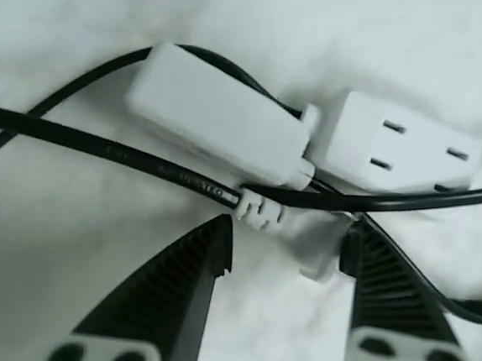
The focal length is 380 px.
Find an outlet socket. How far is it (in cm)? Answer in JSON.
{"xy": [396, 147], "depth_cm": 11.5}
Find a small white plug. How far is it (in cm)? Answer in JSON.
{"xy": [312, 248], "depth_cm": 13.5}
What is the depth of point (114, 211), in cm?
13.0
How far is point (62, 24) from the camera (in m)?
0.130
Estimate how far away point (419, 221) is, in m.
0.138
